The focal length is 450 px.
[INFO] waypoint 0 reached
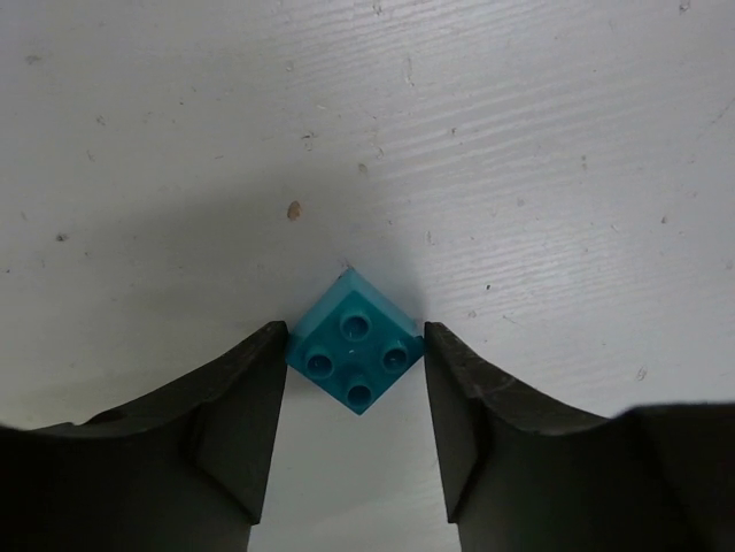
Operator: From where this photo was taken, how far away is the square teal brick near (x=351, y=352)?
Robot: It's 13.3 cm away.
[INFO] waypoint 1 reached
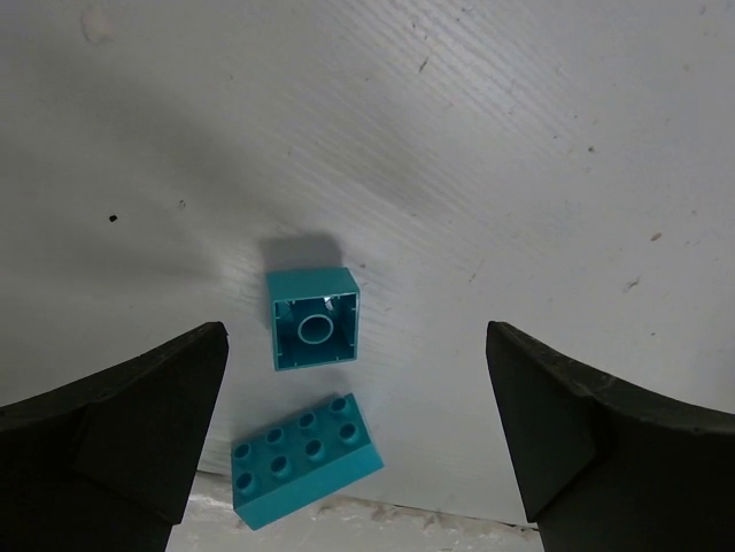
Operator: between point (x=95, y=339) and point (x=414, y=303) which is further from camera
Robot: Point (x=414, y=303), I'd say.
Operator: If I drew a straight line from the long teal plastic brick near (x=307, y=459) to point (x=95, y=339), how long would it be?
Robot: Approximately 9.5 cm.
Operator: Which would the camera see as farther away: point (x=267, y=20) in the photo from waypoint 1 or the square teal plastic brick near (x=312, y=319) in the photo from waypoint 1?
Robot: That's the square teal plastic brick near (x=312, y=319) in the photo from waypoint 1.
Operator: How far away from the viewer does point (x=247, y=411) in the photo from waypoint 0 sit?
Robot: 10.1 cm or so.
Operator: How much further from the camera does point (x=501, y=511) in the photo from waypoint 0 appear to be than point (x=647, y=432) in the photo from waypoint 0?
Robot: That's about 3.1 cm.
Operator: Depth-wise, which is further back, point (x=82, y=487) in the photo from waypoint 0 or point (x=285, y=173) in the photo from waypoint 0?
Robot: Point (x=285, y=173) in the photo from waypoint 0, I'd say.
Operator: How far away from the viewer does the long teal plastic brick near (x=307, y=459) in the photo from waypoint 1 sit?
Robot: 18.9 cm or so.
